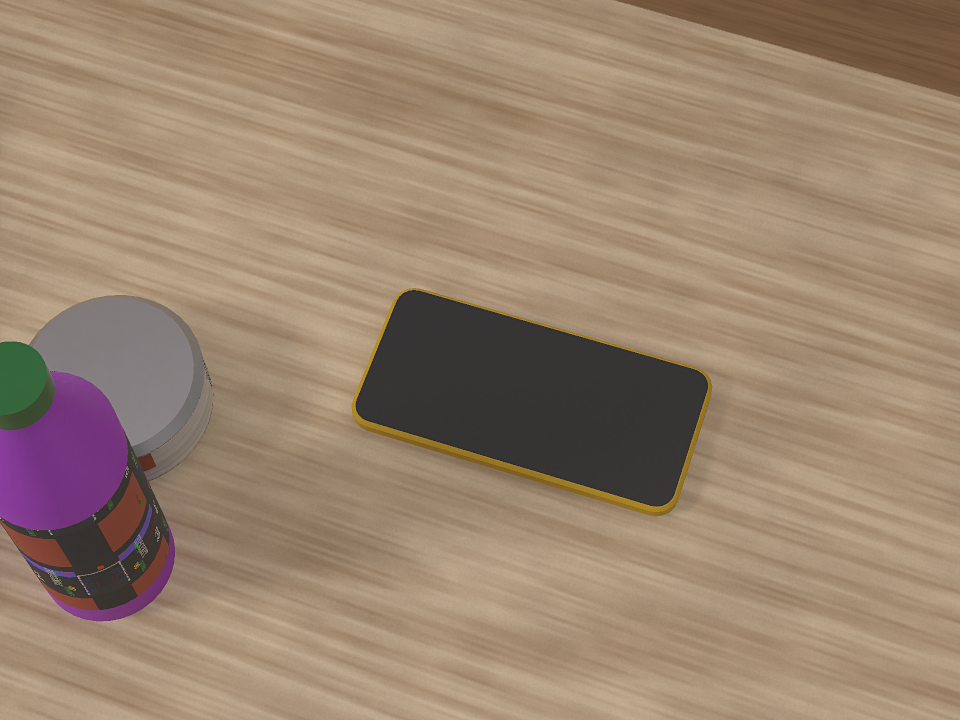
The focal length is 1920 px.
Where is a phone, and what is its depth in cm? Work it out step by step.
Position in the image: (534, 401)
Edges: (373, 351), (694, 448)
Span in pixels = √((694 − 373)² + (448 − 351)²) = 335 px
Physical span ≈ 15.5 cm
Distance from the camera = focal length × physical span ÷ span in pixels = 1920 × 15.5 ÷ 335 = 88.8 cm
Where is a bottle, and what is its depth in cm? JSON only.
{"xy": [77, 492], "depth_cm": 73.3}
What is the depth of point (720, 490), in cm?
86.5
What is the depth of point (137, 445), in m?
0.846
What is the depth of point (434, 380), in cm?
88.5
